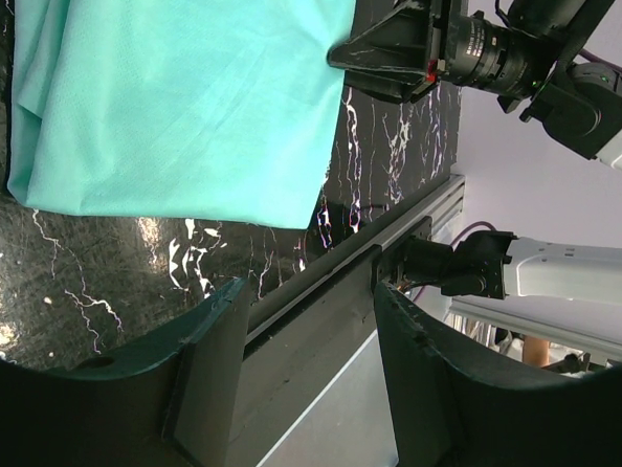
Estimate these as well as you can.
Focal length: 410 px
Input: In terms of depth, which comes first from the camera: pixel (x=148, y=281) or pixel (x=111, y=83)?
Output: Pixel (x=111, y=83)
Input: How much more distant from the viewpoint is pixel (x=418, y=123) than pixel (x=559, y=108)? (Unit: centimeters)
Output: Approximately 22.5cm
Input: Depth of pixel (x=209, y=306) from the viewer? (Unit: centimeters)
Output: Approximately 11.1cm
Input: Which one is closer up, pixel (x=595, y=76) or pixel (x=1, y=17)?
Output: Pixel (x=1, y=17)
Input: I'd like to know the distance between pixel (x=595, y=76) and pixel (x=209, y=306). (Unit: centimeters)
Output: Approximately 37.4cm
